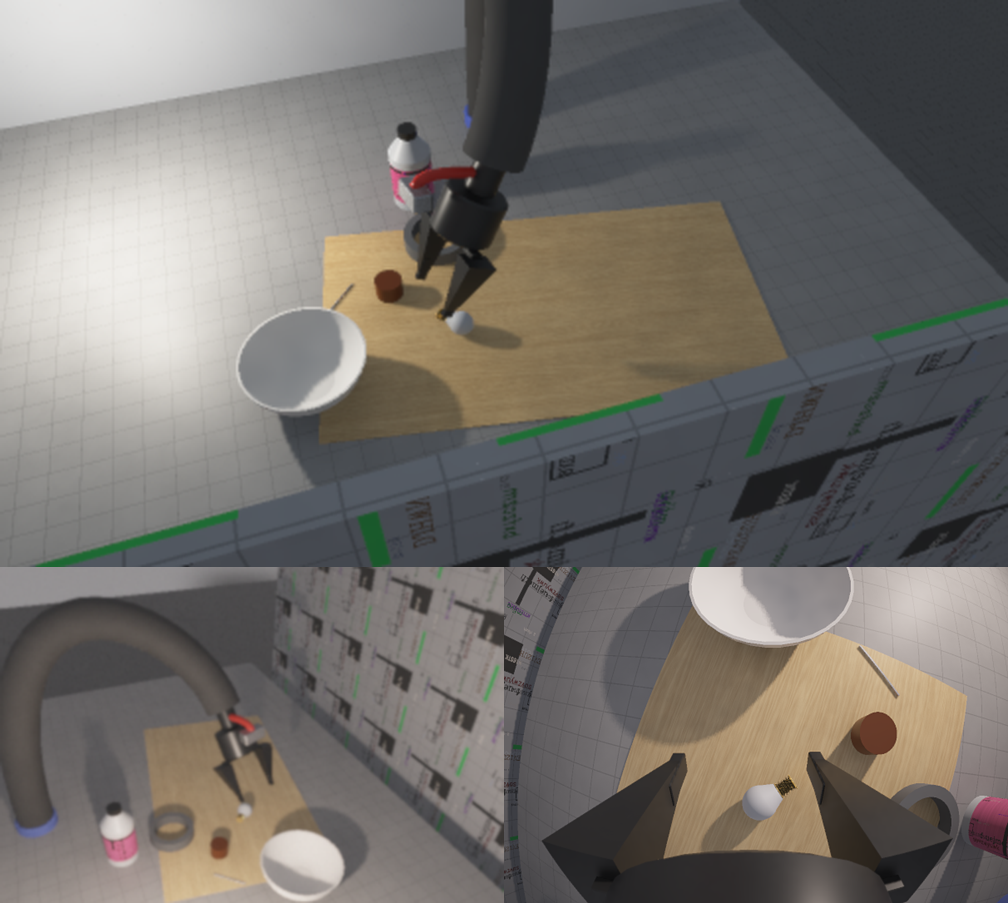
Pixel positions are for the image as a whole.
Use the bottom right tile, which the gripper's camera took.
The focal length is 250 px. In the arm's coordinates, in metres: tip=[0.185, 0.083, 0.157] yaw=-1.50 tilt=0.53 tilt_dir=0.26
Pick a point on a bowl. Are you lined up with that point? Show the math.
Bowl: pixel (771, 586)
Where the gripper would land: (757, 760)
Gap right in the picture ≈ 0.022 m
Gap up in the picture ≈ 0.205 m
Picture right, in the arm's axes = (cos(yaw), sin(yaw)) = (cos(-1.50), sin(-1.50)) = (0.071, -0.997)
Picture up, in the arm's axes = (-sin(yaw), cos(yaw)) = (0.997, 0.071)
Move = gap right · picture right + gap up · picture up = 0.022 · (0.071, -0.997) + 0.205 · (0.997, 0.071) = (0.206, -0.007) m
New position = tip + move = (0.185, 0.083) + (0.206, -0.007) = (0.391, 0.076) m
Distance to move = √(0.206² + (-0.007)²) = 0.206 m
Lined up (within 0.02 m)? 0.206 ≥ 0.02, so no
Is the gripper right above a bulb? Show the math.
Bulb: pixel (766, 798)
Where the gripper would land: (757, 760)
Gap right in the picture ≈ 0.010 m
Gap up in the picture ≈ -0.034 m
Picture right, in the arm's axes = (cos(yaw), sin(yaw)) = (cos(-1.50), sin(-1.50)) = (0.071, -0.997)
Picture up, in the arm's axes = (-sin(yaw), cos(yaw)) = (0.997, 0.071)
Move = gap right · picture right + gap up · picture up = 0.010 · (0.071, -0.997) + (-0.034) · (0.997, 0.071) = (-0.033, -0.012) m
New position = tip + move = (0.185, 0.083) + (-0.033, -0.012) = (0.152, 0.071) m
Distance to move = √((-0.033)² + (-0.012)²) = 0.035 m
Lined up (within 0.02 m)? 0.035 ≥ 0.02, so no
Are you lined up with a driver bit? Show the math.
Driver bit: pixel (879, 670)
Where the gripper would land: (757, 760)
Gap right in the picture ≈ 0.138 m
Gap up in the picture ≈ 0.093 m
Picture right, in the arm's axes = (cos(yaw), sin(yaw)) = (cos(-1.50), sin(-1.50)) = (0.071, -0.997)
Picture up, in the arm's axes = (-sin(yaw), cos(yaw)) = (0.997, 0.071)
Move = gap right · picture right + gap up · picture up = 0.138 · (0.071, -0.997) + 0.093 · (0.997, 0.071) = (0.103, -0.131) m
New position = tip + move = (0.185, 0.083) + (0.103, -0.131) = (0.288, -0.048) m
Distance to move = √(0.103² + (-0.131)²) = 0.167 m
Lined up (within 0.02 m)? 0.167 ≥ 0.02, so no
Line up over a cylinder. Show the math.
Cylinder: pixel (874, 734)
Where the gripper would land: (757, 760)
Gap right in the picture ≈ 0.113 m
Gap up in the picture ≈ 0.021 m
Picture right, in the arm's axes = (cos(yaw), sin(yaw)) = (cos(-1.50), sin(-1.50)) = (0.071, -0.997)
Picture up, in the arm's axes = (-sin(yaw), cos(yaw)) = (0.997, 0.071)
Move = gap right · picture right + gap up · picture up = 0.113 · (0.071, -0.997) + 0.021 · (0.997, 0.071) = (0.029, -0.111) m
New position = tip + move = (0.185, 0.083) + (0.029, -0.111) = (0.214, -0.028) m
Distance to move = √(0.029² + (-0.111)²) = 0.115 m
Lined up to begin with (within 0.02 m)? 0.115 ≥ 0.02, so no
